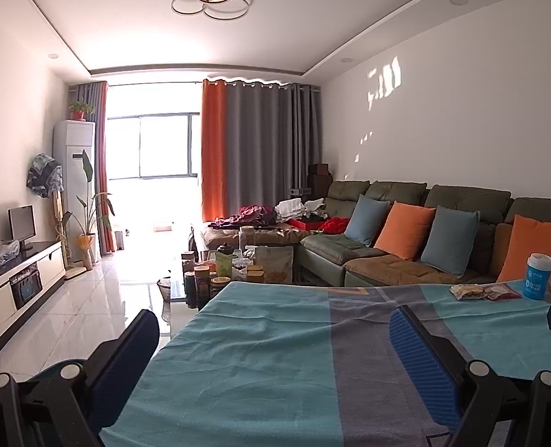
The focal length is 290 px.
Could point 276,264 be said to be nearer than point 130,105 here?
Yes

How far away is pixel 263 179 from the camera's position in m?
3.83

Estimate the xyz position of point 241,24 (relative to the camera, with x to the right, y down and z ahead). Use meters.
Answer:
(-0.303, -1.811, 2.138)

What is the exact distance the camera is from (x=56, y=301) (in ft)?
5.99

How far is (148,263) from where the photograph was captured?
293.6 centimetres

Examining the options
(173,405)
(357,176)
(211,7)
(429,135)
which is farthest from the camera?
(357,176)

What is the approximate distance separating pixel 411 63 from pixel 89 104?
3758 mm

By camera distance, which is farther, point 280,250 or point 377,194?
point 377,194

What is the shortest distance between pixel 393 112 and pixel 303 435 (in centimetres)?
282.7

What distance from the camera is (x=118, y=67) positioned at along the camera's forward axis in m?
2.77

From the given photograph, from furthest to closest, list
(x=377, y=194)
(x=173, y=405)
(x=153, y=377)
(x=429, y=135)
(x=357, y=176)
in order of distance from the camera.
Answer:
(x=357, y=176), (x=377, y=194), (x=429, y=135), (x=153, y=377), (x=173, y=405)

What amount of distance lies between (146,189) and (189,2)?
110.93 inches

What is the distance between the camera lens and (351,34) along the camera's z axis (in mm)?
2251

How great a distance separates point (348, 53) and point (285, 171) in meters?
1.81

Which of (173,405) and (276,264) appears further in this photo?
(276,264)

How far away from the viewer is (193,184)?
4031 mm

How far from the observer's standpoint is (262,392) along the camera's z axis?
0.24 m

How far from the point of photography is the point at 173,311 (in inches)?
43.38

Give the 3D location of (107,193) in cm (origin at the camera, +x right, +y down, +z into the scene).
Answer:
(-211.0, -38.2, 314.5)

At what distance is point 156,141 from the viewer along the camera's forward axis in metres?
3.76

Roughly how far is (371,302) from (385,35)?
8.562 ft

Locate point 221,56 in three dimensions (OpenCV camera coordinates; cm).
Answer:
(-62.9, -194.2, 287.7)

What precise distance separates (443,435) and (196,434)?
8.04 inches
